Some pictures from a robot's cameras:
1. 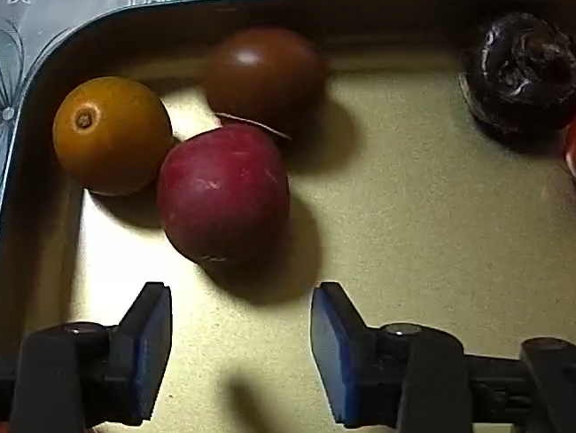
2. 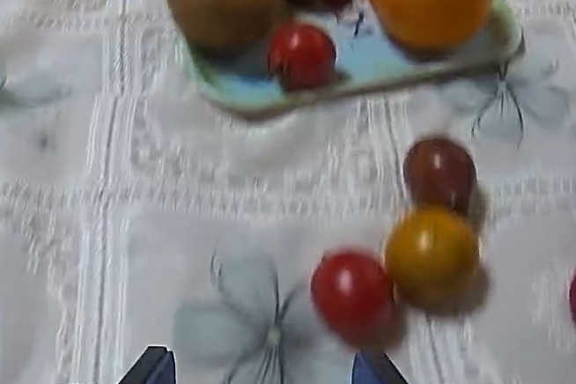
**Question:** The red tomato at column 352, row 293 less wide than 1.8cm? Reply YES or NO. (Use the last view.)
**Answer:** NO.

